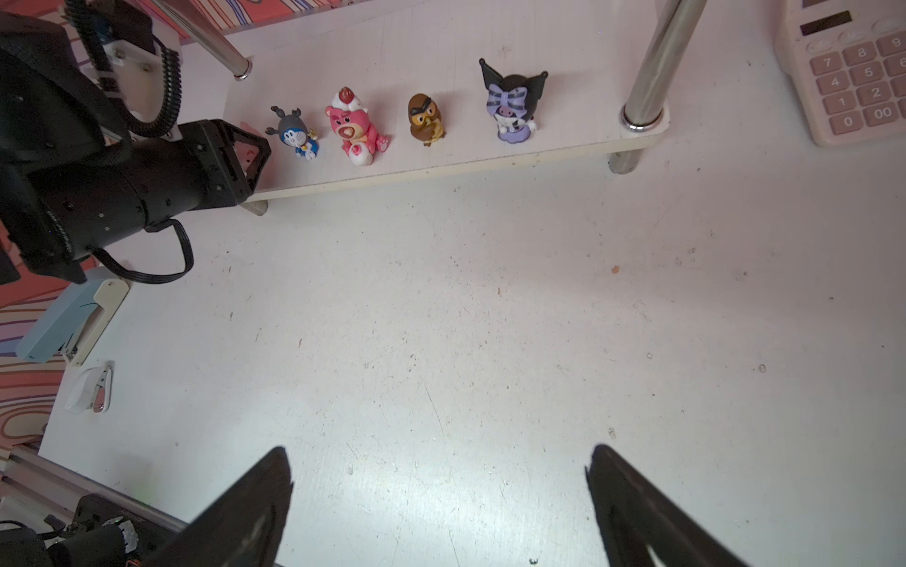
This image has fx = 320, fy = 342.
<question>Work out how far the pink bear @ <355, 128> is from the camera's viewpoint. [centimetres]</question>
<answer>Roughly 30.5 centimetres.</answer>
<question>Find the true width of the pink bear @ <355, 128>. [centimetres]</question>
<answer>Roughly 3.3 centimetres.</answer>
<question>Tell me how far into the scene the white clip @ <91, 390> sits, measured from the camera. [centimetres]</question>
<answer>Roughly 45.1 centimetres.</answer>
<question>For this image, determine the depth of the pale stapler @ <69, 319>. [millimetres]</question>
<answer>Roughly 468 millimetres.</answer>
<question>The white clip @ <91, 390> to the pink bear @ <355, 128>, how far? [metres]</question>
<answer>Roughly 0.520 metres.</answer>
